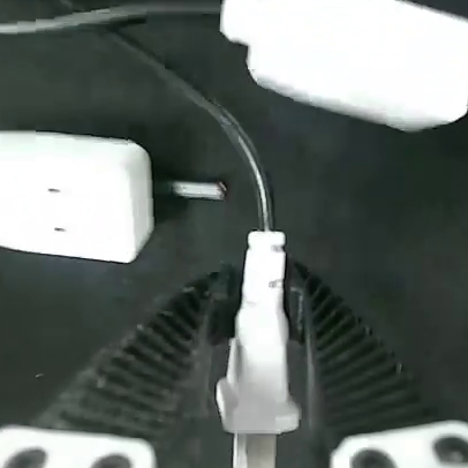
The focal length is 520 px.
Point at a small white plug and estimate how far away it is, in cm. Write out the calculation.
Location: (42, 193)
Opposite edges: (35, 251), (47, 133)
Size in pixels = √((47 − 35)² + (251 − 133)²) = 119 px
Physical size ≈ 3.4 cm
Distance from the camera = focal length × physical size / size in pixels = 520 × 3.4 / 119 = 14.9 cm
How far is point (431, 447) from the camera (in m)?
0.076
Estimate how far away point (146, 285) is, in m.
0.180
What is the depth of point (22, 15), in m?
0.148
